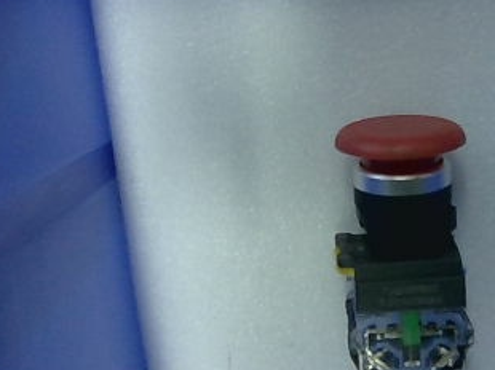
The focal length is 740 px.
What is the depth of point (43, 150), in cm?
18.9
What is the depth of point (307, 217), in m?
0.243
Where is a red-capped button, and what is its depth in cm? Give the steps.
Location: (396, 142)
Endpoints: (336, 144), (462, 144)
Size in the image = 462 - 336 = 126 px
Real size ≈ 3.6 cm
Depth = focal length · real size / size in the image = 740 · 3.6 / 126 = 21.1 cm
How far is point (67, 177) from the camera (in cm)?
20.2
